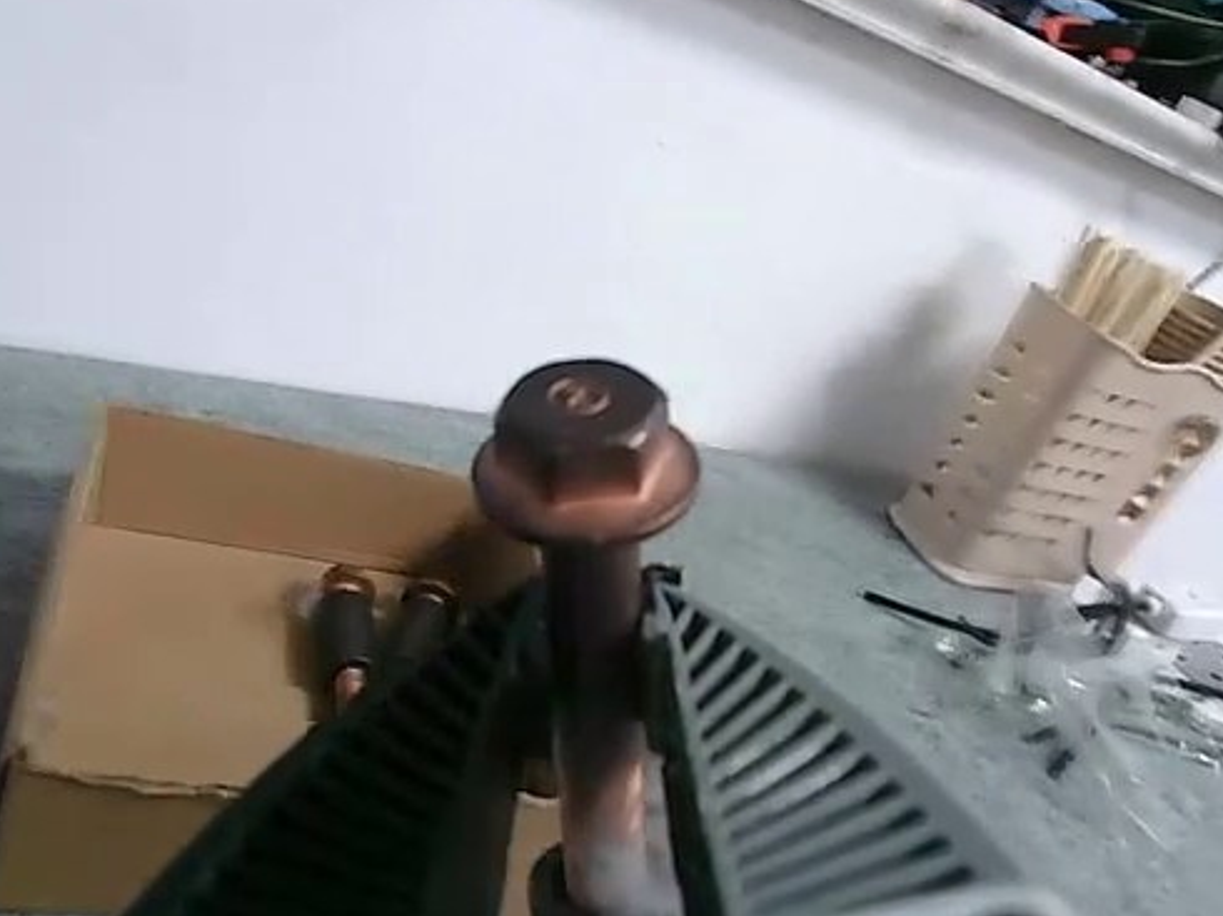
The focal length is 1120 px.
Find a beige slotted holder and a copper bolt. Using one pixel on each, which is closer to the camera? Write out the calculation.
Beige slotted holder: pixel (1071, 435), depth ≈ 55.3 cm
Copper bolt: pixel (585, 467), depth ≈ 11.1 cm
Depths: 11.1 < 55.3
Answer: copper bolt
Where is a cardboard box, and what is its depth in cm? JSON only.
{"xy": [163, 690], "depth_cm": 31.6}
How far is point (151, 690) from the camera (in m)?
0.315
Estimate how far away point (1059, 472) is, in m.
0.565
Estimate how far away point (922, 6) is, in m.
0.486
